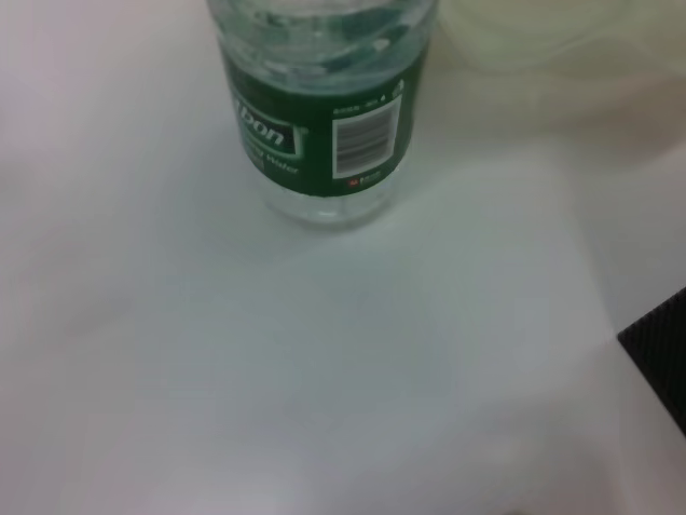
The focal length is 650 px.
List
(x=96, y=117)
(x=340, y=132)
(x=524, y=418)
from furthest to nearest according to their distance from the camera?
(x=96, y=117), (x=524, y=418), (x=340, y=132)

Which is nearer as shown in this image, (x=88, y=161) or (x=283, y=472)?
(x=283, y=472)

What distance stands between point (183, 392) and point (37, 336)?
0.054 m

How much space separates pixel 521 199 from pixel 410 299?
59 mm

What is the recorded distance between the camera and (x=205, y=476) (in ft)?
0.671

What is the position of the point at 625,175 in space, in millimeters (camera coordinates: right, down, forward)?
(108, -31, 251)

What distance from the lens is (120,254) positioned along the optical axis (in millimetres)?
233

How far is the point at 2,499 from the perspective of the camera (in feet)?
0.660

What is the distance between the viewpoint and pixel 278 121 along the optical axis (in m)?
0.179

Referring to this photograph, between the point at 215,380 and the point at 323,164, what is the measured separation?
8.1 centimetres

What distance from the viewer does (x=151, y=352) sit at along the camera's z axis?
0.220m

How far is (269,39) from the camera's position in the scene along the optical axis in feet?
0.512

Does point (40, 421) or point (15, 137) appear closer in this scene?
point (40, 421)

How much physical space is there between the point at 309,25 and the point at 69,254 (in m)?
0.132

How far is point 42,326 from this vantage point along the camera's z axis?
0.223m

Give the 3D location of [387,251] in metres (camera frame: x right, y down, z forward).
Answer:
(0.016, -0.002, 0.236)

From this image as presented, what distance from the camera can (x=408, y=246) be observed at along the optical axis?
23.7 cm

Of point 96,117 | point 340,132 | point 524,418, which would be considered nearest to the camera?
point 340,132

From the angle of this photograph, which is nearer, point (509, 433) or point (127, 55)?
point (509, 433)

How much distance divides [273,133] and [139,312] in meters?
0.084

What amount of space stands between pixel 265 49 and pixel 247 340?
0.334 ft

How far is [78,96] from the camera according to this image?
0.259m

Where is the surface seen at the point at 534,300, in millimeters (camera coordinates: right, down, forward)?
(67, 15, 230)
